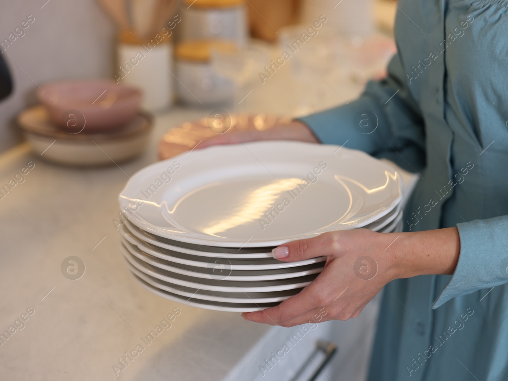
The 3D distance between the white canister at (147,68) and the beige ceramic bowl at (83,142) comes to 27 cm.
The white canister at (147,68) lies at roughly 141 cm from the camera.
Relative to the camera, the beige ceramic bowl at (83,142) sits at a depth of 119 cm.
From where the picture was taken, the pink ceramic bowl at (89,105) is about 126 cm away.
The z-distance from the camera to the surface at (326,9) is 188 cm.
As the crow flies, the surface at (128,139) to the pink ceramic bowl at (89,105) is 10 cm.
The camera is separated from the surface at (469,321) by 98 cm.
